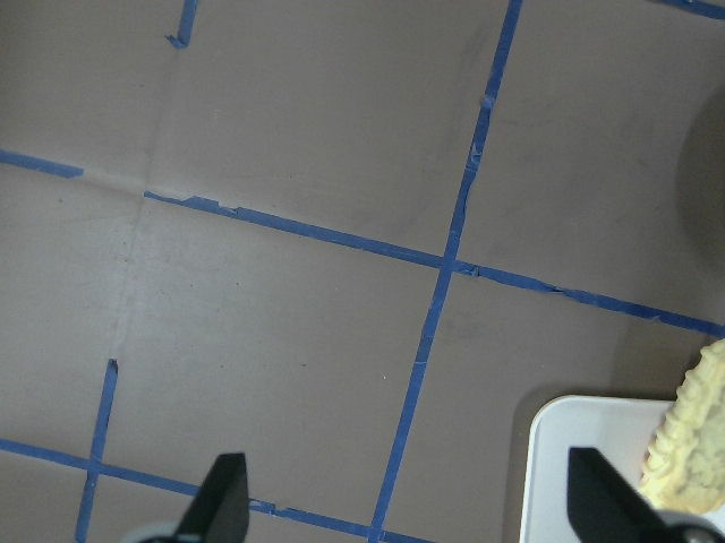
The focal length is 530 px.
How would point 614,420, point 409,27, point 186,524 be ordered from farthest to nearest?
point 614,420
point 409,27
point 186,524

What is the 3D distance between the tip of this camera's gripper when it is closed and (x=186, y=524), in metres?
0.070

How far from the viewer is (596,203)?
0.419 metres

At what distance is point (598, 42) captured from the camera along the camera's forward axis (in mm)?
406

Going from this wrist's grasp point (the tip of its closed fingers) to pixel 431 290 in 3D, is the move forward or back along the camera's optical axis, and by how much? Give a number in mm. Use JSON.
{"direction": "forward", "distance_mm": 267}

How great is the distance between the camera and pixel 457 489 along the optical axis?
17.49 inches

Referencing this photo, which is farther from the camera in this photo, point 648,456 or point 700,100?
point 648,456

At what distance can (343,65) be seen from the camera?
40.9 centimetres

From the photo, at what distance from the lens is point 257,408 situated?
17.28 inches

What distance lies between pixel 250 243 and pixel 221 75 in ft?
0.438

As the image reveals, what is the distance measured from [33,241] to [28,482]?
0.208 metres

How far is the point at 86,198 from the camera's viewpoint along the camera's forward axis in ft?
1.388

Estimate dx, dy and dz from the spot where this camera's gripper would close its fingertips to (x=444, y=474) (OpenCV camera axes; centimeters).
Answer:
(5.5, 11.3, 28.3)

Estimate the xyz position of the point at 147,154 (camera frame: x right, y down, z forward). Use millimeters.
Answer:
(-172, -93, 419)

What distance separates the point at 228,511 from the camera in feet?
0.412

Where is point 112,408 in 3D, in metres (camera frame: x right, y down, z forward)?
(-0.211, 0.115, 0.441)

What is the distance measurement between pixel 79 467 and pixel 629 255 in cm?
49.0

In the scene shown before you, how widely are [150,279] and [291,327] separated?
0.121 m

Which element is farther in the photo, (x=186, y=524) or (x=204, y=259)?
(x=204, y=259)

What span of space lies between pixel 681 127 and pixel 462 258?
199 millimetres

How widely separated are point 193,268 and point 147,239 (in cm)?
4.3

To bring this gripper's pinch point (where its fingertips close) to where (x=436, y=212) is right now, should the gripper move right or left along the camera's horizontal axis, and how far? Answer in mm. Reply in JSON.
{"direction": "right", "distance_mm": 46}

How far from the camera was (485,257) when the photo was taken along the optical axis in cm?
42.4

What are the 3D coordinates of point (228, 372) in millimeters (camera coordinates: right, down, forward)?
(-113, 84, 436)

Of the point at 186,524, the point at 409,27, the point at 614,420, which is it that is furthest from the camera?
the point at 614,420

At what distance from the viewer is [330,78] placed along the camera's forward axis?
0.411m

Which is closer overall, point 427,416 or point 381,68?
point 381,68
